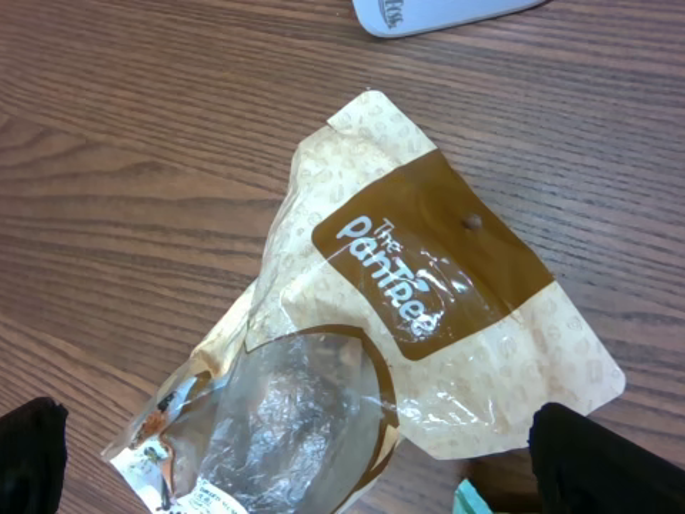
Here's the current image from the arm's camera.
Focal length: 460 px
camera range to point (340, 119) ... 0.20 m
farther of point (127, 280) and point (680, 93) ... Point (127, 280)
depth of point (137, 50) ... 0.26 m
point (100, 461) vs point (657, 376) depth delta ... 0.06 m
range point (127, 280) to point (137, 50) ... 0.13 m
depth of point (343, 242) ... 0.17 m
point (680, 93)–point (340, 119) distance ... 0.14 m
